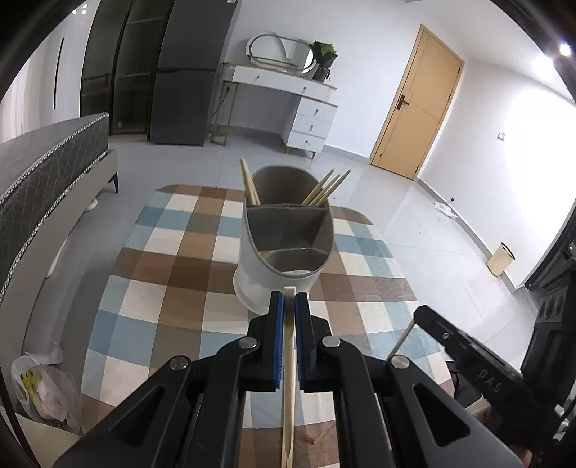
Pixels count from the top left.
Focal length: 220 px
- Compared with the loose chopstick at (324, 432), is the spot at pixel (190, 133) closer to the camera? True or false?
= false
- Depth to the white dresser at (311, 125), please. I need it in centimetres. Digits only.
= 167.7
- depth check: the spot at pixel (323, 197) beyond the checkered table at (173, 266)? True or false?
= false
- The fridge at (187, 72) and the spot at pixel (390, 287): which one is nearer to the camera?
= spot at pixel (390, 287)
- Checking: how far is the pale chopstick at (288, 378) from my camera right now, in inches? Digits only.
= 4.2
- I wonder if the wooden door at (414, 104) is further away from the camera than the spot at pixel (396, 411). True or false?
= true
